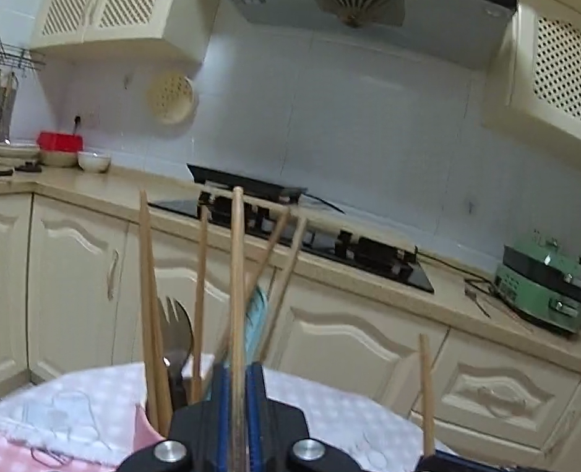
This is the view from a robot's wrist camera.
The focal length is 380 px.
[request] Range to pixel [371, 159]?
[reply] ~51.9 in.
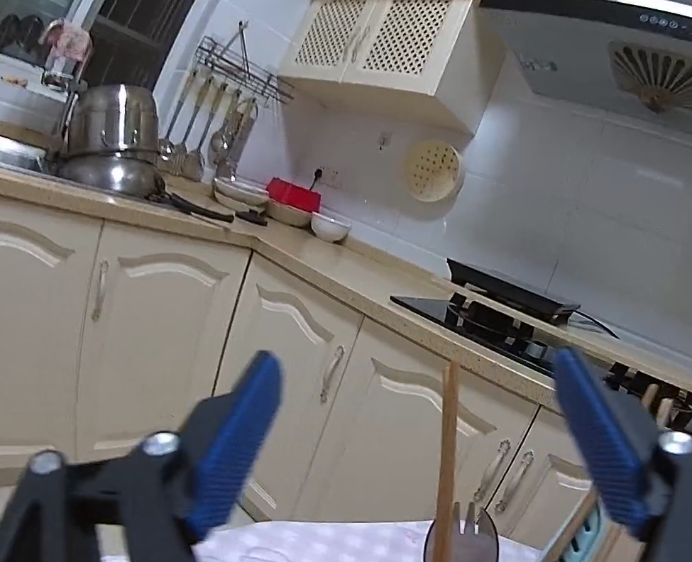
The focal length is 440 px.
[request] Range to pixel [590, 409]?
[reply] ~3.5 in.
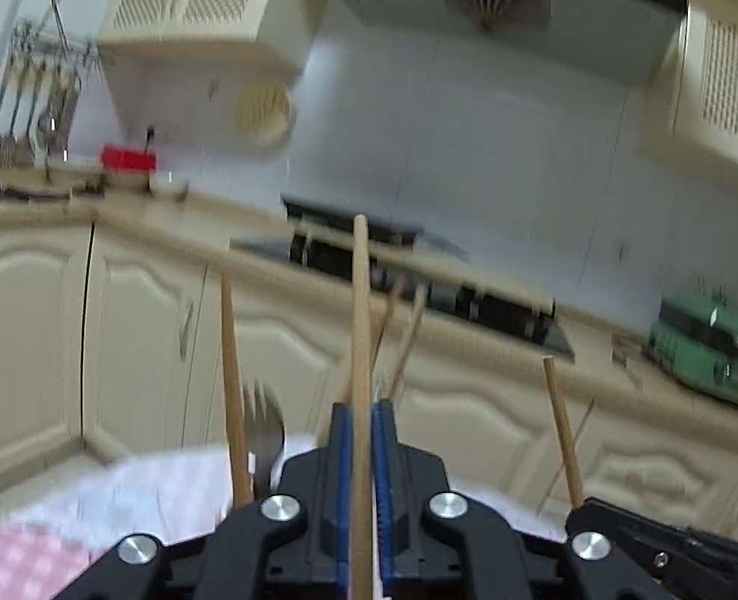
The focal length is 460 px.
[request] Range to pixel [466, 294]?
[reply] ~43.1 in.
